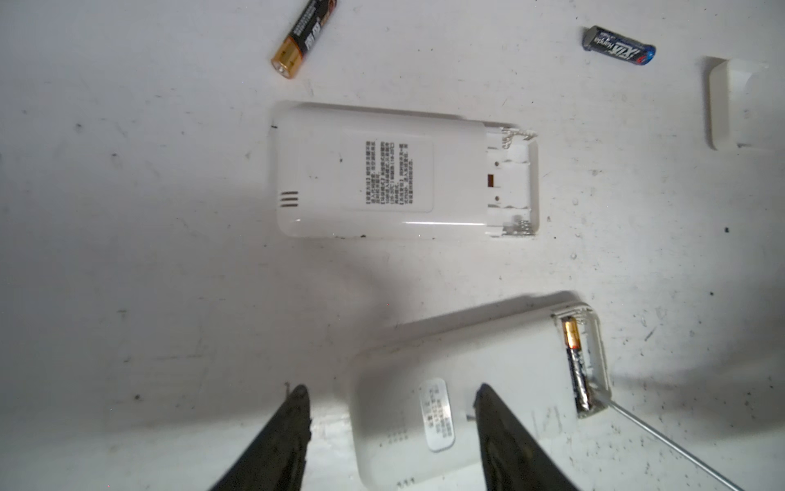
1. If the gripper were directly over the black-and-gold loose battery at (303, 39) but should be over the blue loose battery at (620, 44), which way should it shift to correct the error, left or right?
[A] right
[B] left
A
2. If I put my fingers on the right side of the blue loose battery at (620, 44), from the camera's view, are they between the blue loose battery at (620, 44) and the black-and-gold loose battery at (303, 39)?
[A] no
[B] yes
A
